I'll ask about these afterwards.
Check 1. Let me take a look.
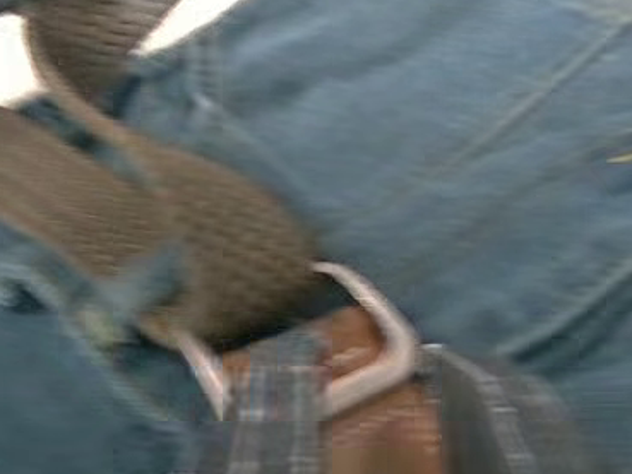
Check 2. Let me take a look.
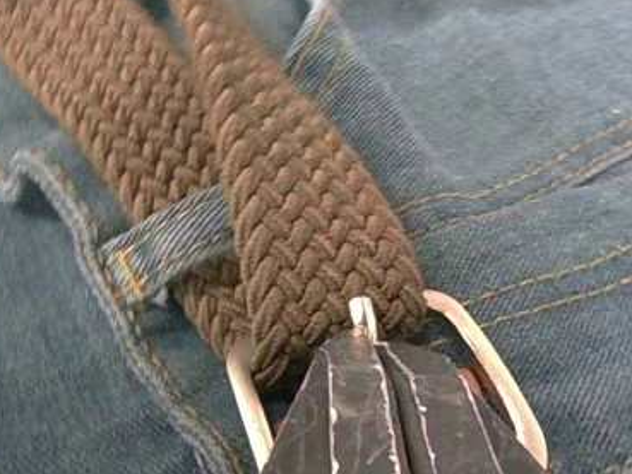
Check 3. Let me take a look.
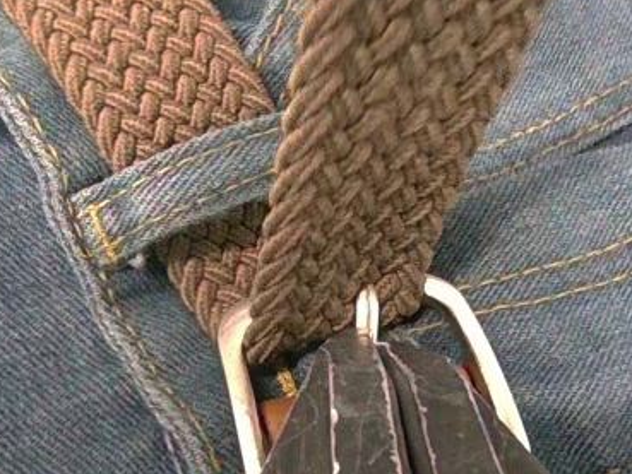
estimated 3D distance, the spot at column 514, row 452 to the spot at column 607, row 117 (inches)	4
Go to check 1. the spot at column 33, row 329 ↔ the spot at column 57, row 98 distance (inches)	3
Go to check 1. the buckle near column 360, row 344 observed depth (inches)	6
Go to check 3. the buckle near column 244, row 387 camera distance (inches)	4
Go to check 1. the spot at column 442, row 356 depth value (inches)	4
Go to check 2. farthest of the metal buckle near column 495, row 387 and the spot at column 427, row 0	spot at column 427, row 0
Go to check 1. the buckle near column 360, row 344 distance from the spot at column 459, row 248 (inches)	2
